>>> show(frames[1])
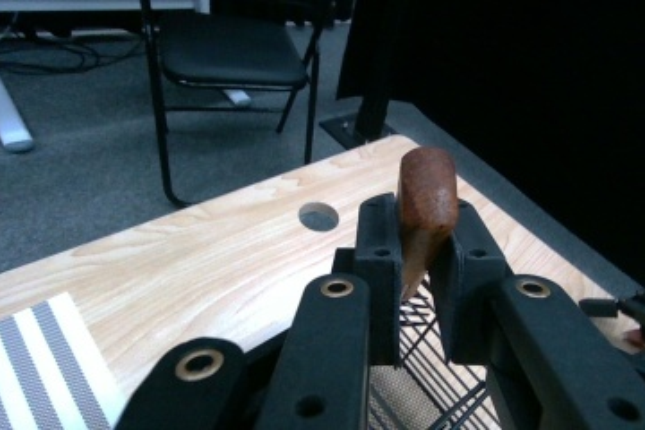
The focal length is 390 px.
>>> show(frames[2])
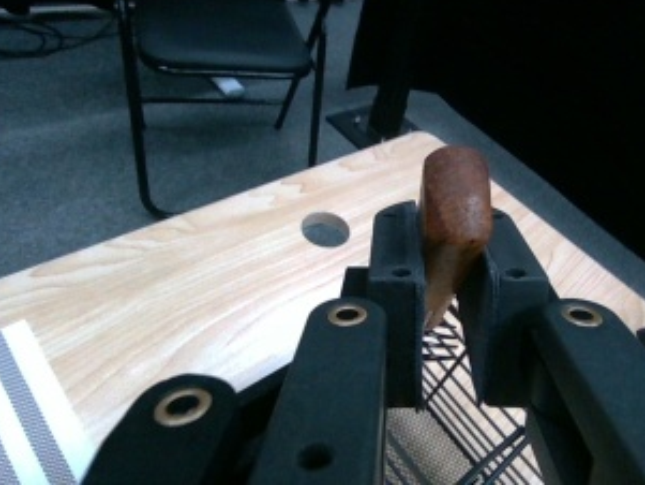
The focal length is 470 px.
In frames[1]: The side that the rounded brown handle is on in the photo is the right.
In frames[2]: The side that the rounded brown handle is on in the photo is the right.
